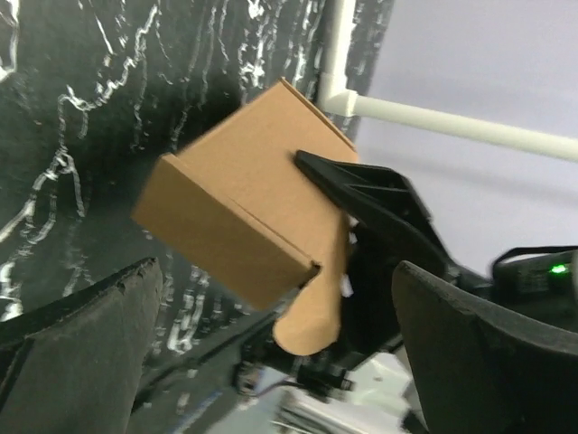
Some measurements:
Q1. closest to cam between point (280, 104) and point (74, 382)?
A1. point (74, 382)

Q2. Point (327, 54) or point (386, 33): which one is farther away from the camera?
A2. point (386, 33)

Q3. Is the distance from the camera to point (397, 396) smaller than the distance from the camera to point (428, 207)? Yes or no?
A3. Yes

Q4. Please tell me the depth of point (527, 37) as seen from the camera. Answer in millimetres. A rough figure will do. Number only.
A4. 738

